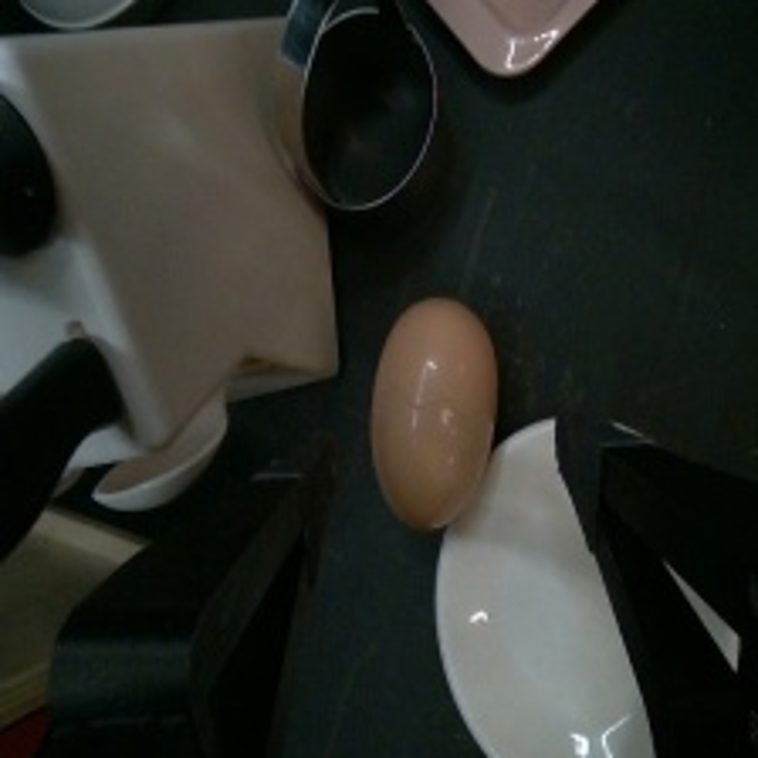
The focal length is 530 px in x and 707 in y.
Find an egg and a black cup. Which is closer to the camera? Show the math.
Egg: at (434, 411), depth ~ 18.3 cm
Black cup: at (353, 89), depth ~ 24.9 cm
Comparison: 18.3 < 24.9
Closer to the camera: egg
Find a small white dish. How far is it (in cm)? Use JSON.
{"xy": [560, 610], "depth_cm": 19.5}
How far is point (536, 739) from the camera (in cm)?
19.1
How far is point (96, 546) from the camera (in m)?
0.236
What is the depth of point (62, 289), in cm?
11.8
